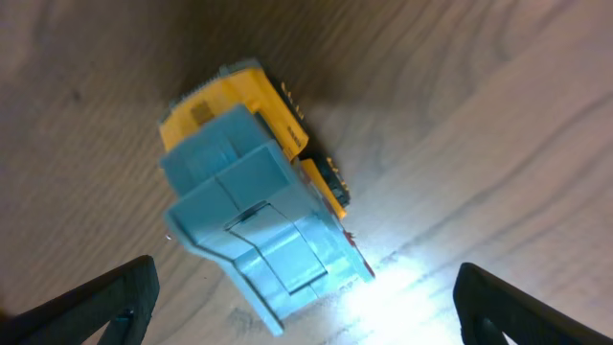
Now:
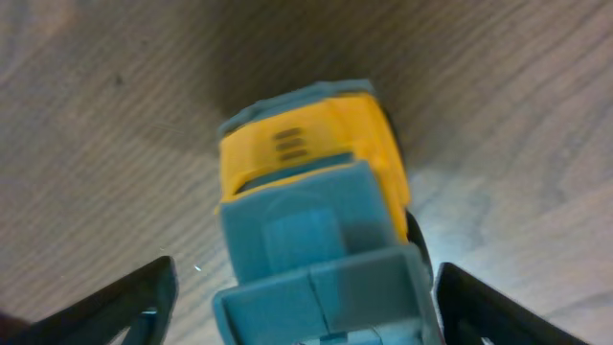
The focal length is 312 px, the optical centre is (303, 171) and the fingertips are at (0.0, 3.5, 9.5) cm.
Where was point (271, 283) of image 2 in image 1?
[196, 190]
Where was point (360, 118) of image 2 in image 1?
[246, 83]
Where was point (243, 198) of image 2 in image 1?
[172, 148]
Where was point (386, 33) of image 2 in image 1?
[275, 23]
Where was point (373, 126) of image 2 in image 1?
[257, 86]
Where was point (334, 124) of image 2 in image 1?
[229, 91]
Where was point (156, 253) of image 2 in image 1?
[133, 232]
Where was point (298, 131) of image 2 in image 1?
[205, 102]
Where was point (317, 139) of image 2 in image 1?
[219, 104]
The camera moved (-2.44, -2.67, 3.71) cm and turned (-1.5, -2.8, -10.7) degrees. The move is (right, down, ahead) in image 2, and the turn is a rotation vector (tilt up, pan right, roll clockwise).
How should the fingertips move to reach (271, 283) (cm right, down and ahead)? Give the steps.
Same point in image 1: (196, 190)
Lens distortion: small
With the camera's turn undone = (196, 190) rotated by (1.5, 2.8, 10.7) degrees = (212, 163)
Parallax in y = 163 − 283 = -120 px
Pixels from centre = 163 − 171 = -8 px
Depth = (focal length × move down − pixels from centre × move ahead) ÷ parallax = (312 × (-2.67) − (-8) × 3.71) ÷ (-120) = (-833.04 − (-29.68)) ÷ (-120) = -803.36 ÷ (-120) = 6.7 cm
Right of the camera = (x − centre x) × depth ÷ focal length = (271 − 303) × 6.7 ÷ 312 = -0.7 cm
Down from the camera = (y − centre y) × depth ÷ focal length = (283 − 171) × 6.7 ÷ 312 = 2.4 cm
Offset = (right, down, depth) − fingertips = (-0.7, 2.4, 6.7) − (0.0, 3.5, 9.5) = (-0.7, -1.1, -2.8) cm
Would closing now pinch that exact spot? no
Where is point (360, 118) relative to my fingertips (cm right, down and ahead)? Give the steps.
Same point in image 1: (246, 83)
Lens distortion: small
With the camera's turn undone = (246, 83) rotated by (1.5, 2.8, 10.7) degrees = (279, 67)
Parallax in x = 279 − 360 = -81 px
Pixels from centre = 279 − 303 = -24 px
Depth = (focal length × move right − pixels from centre × move ahead) ÷ parallax = (312 × (-2.44) − (-24) × 3.71) ÷ (-81) = (-761.28 − (-89.04)) ÷ (-81) = -672.24 ÷ (-81) = 8.3 cm
Right of the camera = (x − centre x) × depth ÷ focal length = (360 − 303) × 8.3 ÷ 312 = 1.5 cm
Down from the camera = (y − centre y) × depth ÷ focal length = (118 − 171) × 8.3 ÷ 312 = -1.4 cm
Offset = (right, down, depth) − fingertips = (1.5, -1.4, 8.3) − (0.0, 3.5, 9.5) = (1.5, -4.9, -1.2) cm
Would closing now pinch that exact spot? no
